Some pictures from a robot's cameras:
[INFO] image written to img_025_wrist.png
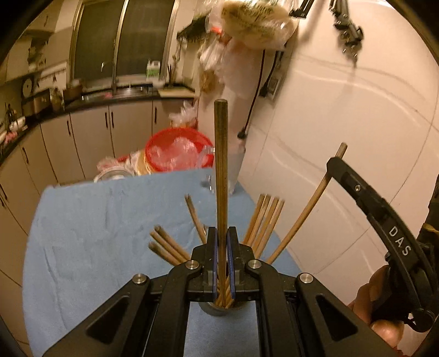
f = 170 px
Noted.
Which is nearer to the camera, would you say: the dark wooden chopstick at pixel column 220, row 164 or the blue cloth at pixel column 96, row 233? the dark wooden chopstick
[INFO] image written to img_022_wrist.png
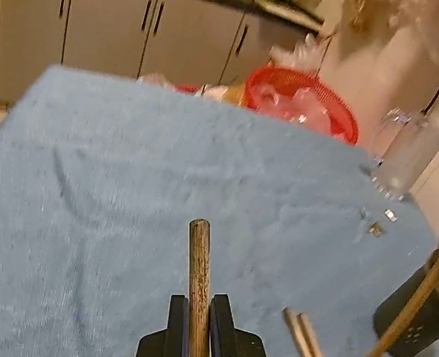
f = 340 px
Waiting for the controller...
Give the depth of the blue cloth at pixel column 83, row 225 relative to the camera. about 0.289 meters
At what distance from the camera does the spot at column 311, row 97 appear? about 0.870 meters
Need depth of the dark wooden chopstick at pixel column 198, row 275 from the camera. about 0.118 meters
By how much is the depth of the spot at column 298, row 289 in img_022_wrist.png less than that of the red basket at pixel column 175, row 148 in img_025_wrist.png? 0.384 meters
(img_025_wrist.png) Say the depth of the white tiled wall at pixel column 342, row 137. about 0.306 meters
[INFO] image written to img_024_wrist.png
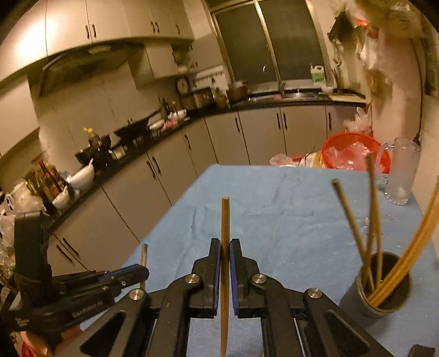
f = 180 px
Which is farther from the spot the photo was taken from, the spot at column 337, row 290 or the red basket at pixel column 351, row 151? the red basket at pixel column 351, row 151
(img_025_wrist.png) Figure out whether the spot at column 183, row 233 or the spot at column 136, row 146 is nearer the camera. the spot at column 183, row 233
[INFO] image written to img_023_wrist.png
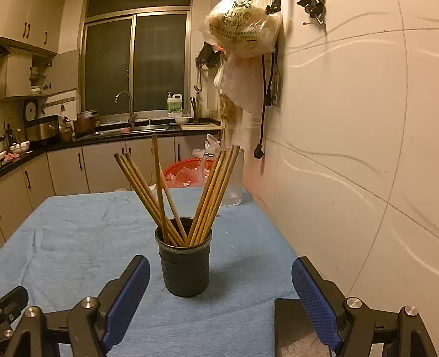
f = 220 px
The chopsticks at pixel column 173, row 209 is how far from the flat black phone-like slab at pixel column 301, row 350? about 0.273 meters
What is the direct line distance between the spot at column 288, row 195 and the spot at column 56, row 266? about 0.638 meters
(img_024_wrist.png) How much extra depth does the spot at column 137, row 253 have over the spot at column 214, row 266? about 0.290 meters
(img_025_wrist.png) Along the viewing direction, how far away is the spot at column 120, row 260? about 0.283 meters
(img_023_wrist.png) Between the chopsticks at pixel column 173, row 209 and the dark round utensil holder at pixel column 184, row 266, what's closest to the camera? the dark round utensil holder
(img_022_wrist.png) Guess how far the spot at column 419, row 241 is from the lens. about 0.488 meters
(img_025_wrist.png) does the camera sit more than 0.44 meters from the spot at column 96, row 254 no
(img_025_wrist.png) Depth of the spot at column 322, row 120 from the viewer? about 0.349 meters
